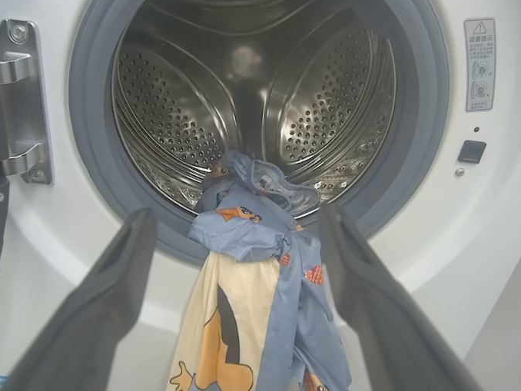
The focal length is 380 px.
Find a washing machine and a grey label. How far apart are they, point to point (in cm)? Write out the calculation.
Washing machine: at (74, 33), depth ≈ 29.3 cm
Grey label: at (481, 28), depth ≈ 30.8 cm
Gap across the image ≈ 32.9 cm
Depth gap = 30.8 - 29.3 = 1.5 cm
Straight-line distance = √(gap across the image² + depth gap²) = √(32.9² + 1.5²) = 32.9 cm
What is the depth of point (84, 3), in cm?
28.3
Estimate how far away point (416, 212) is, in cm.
38.6
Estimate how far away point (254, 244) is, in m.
0.36
